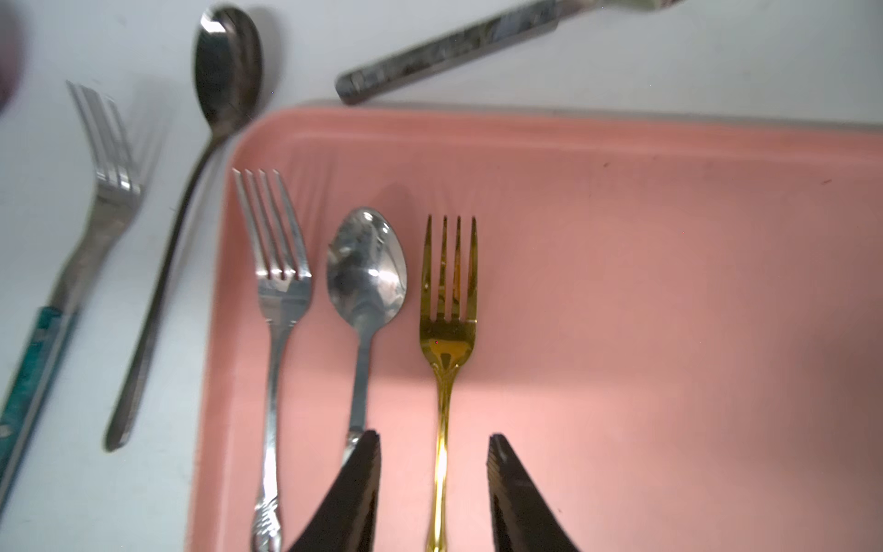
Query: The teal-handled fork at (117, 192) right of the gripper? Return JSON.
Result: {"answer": false}
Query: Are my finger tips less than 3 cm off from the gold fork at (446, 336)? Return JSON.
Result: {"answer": false}
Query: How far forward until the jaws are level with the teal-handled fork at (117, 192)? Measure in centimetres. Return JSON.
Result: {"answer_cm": 10.1}
